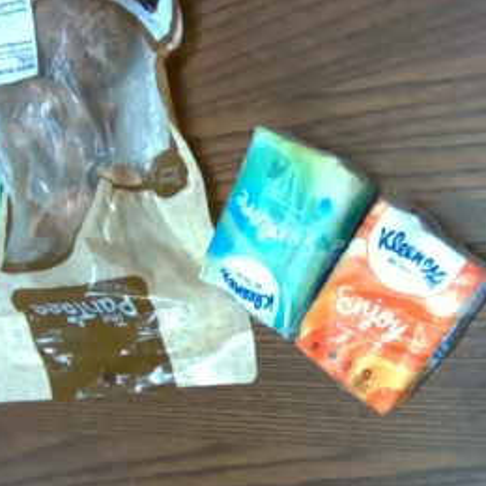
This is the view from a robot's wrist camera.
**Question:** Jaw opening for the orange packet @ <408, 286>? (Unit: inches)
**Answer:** 2.1

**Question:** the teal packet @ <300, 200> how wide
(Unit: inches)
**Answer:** 2.1

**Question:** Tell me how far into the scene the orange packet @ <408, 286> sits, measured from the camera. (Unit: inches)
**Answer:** 9.1

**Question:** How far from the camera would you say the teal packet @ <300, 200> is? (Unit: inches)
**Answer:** 9.6

